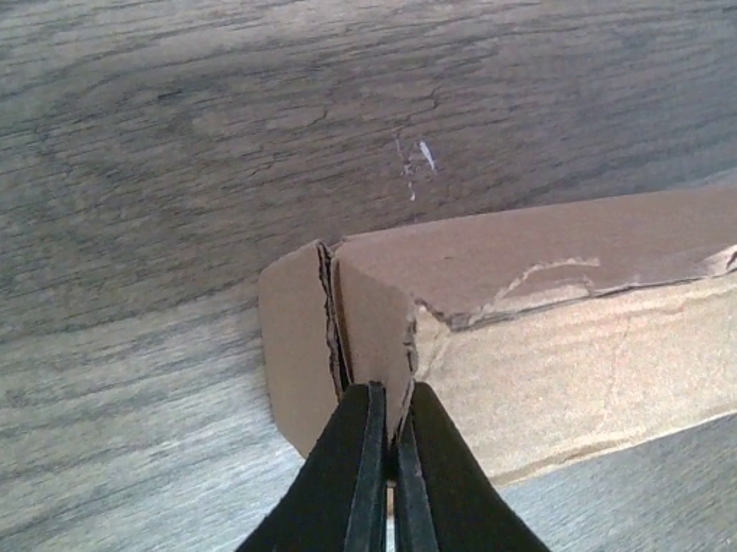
[request] From the hand camera, give the box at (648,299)'s vertical offset from the gripper centerline. Answer in metres.
[reply] up 0.002 metres
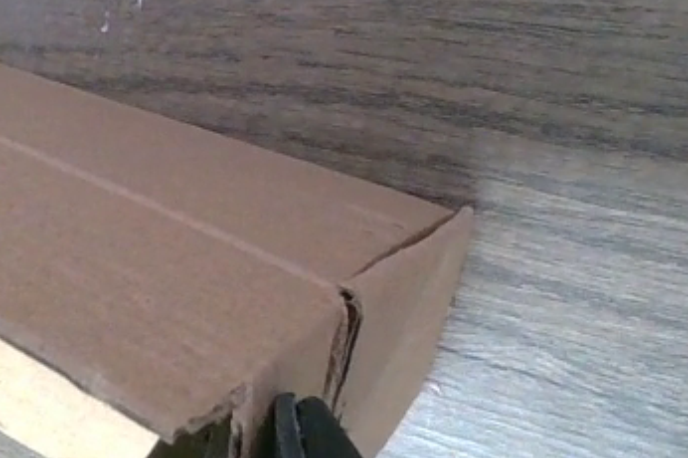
[request] From the hand camera, give the box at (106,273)'s vertical offset from the gripper centerline. Answer in metres.
[reply] up 0.017 metres
